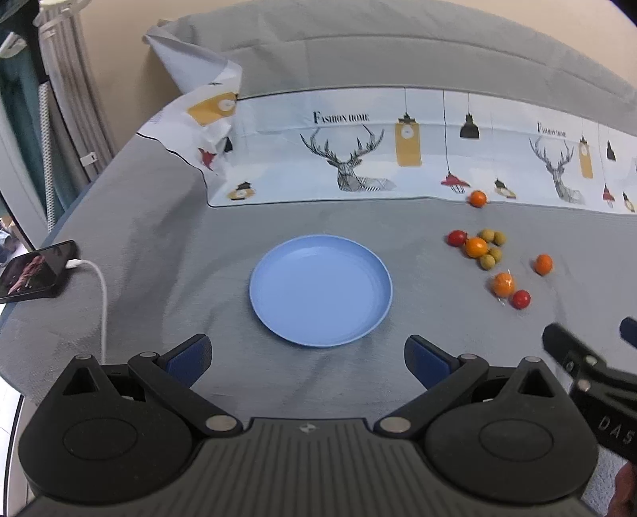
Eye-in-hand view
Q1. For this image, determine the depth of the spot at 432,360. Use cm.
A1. 10.9 centimetres

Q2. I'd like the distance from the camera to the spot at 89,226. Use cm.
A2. 30.6 centimetres

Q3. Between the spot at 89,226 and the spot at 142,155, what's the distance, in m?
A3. 0.181 metres

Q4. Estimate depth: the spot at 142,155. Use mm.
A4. 423 millimetres

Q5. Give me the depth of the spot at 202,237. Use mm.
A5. 507 millimetres

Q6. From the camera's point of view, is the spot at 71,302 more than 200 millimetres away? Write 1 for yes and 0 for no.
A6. 1

